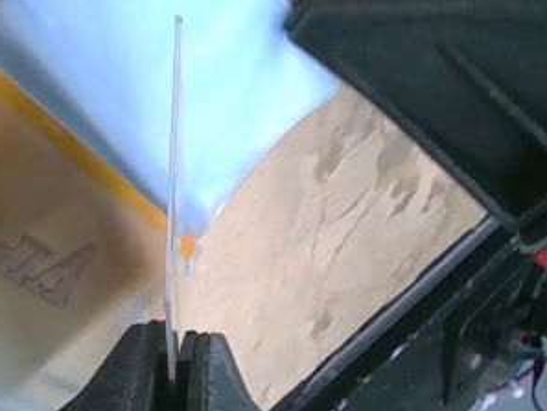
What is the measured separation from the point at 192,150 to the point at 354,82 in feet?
0.155

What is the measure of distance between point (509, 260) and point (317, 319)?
0.541ft

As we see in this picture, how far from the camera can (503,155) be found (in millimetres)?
216

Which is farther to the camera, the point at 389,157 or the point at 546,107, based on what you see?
the point at 389,157

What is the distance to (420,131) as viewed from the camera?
8.43 inches

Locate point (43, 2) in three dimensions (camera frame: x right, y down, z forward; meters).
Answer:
(-0.047, -0.041, 0.158)

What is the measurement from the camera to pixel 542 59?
0.199 m

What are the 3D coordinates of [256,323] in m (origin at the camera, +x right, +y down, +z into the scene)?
(-0.007, 0.043, 0.286)

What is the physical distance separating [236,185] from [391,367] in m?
0.196

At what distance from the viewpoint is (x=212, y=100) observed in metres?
0.203

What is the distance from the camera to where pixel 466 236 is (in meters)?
0.410

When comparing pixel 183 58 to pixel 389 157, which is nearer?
pixel 183 58

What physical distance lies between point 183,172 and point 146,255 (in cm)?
2.8

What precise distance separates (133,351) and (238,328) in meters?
0.157

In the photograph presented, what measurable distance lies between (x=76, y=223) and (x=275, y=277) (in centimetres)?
10.5

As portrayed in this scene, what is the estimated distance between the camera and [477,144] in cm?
21.6

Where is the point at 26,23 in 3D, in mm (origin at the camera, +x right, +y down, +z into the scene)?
(-50, -37, 157)

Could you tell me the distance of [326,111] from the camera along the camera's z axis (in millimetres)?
264

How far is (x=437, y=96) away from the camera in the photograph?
21.2 centimetres

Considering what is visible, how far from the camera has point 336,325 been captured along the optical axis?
1.110 ft
